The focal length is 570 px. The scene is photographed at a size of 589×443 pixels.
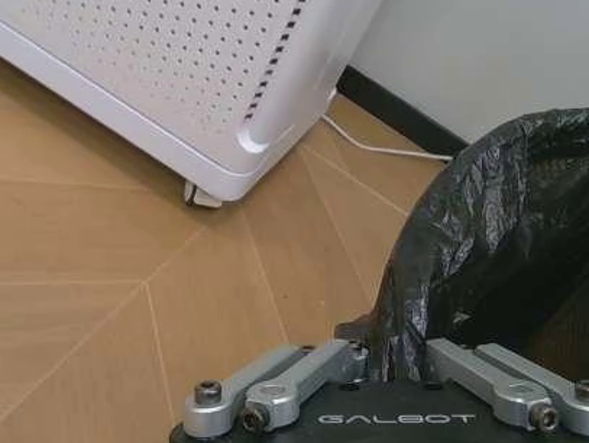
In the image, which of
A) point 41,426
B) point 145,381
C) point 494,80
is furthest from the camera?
point 494,80

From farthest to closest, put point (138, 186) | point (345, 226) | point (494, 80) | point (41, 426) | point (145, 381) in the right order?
1. point (494, 80)
2. point (345, 226)
3. point (138, 186)
4. point (145, 381)
5. point (41, 426)

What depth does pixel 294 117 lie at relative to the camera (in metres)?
0.675

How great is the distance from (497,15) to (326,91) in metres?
0.353

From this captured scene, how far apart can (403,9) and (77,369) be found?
768 millimetres

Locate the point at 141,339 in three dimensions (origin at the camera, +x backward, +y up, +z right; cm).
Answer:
(-56.6, -11.3, -14.6)

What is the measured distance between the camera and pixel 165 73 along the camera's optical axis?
601mm

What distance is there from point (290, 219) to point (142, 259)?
218 millimetres

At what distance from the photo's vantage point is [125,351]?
1.808 feet

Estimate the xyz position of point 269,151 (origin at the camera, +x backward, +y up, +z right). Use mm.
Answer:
(-659, 81, -27)

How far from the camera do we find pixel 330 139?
0.964 meters

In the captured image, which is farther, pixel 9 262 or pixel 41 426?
pixel 9 262

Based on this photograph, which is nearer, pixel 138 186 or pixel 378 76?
pixel 138 186

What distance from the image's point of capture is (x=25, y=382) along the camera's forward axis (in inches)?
19.56

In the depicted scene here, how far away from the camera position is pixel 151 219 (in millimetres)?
678

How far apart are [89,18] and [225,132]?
0.598ft

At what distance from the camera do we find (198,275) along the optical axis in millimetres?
648

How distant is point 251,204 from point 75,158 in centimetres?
21.9

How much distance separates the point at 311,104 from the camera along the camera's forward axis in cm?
73.8

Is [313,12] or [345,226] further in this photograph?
[345,226]

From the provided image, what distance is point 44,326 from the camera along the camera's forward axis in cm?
53.8

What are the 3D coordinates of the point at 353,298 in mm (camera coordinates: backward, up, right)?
(-719, -98, 76)

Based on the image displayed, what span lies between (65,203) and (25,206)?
40mm
